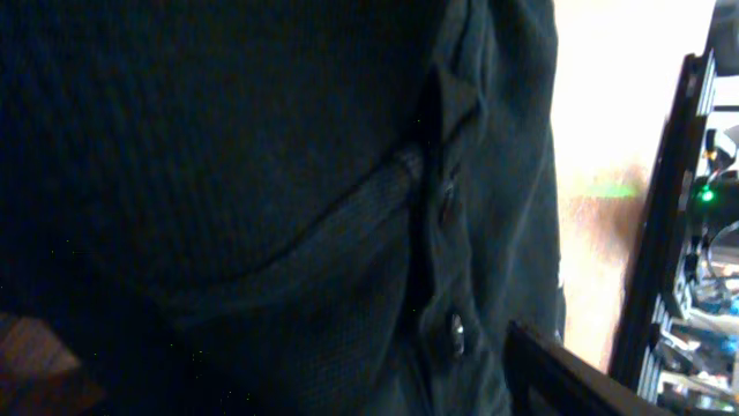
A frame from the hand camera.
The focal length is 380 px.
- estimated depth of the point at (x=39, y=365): 3 in
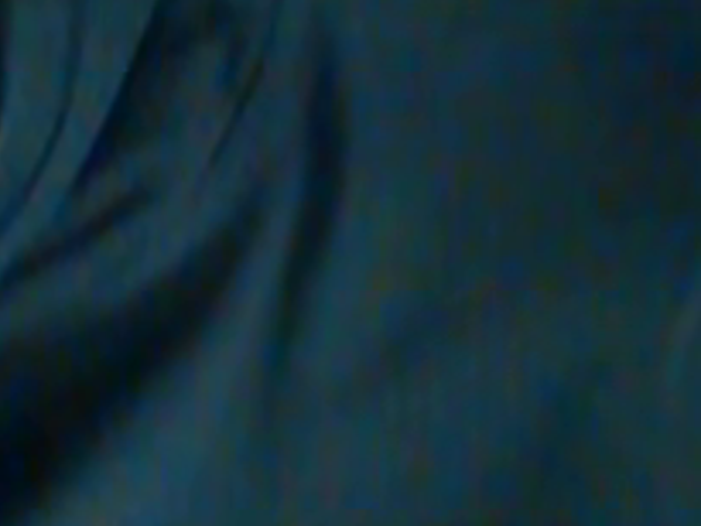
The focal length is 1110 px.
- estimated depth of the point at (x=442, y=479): 9 in
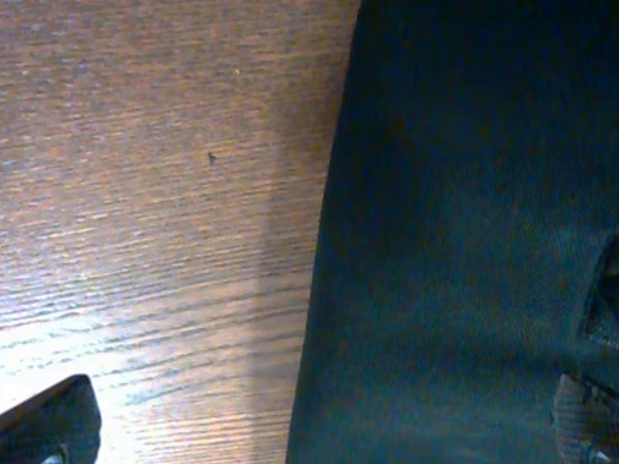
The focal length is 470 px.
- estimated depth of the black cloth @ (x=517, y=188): 5 in
